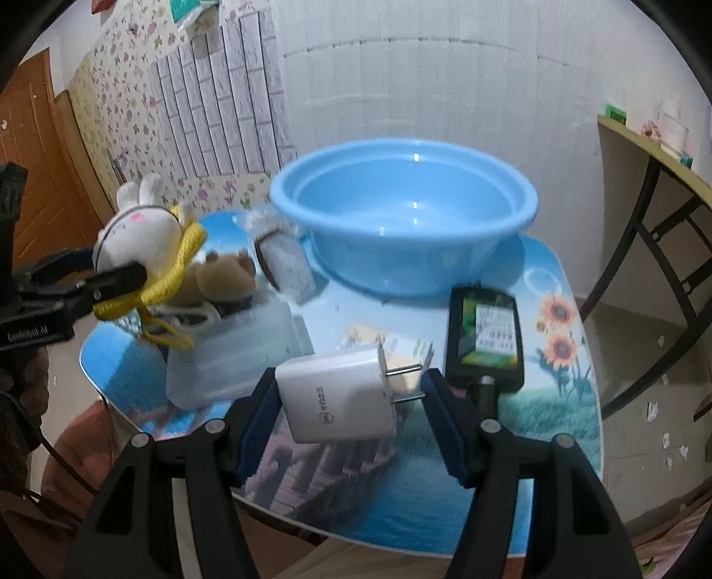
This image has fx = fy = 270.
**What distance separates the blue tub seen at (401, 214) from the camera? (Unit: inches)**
Roughly 13.6 in.

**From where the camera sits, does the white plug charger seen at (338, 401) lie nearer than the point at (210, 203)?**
yes

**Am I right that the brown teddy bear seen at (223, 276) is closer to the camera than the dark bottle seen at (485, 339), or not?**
no

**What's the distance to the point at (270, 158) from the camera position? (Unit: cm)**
About 81.7 cm.

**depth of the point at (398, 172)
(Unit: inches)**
Estimated at 13.2 in.

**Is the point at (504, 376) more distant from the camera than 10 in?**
no

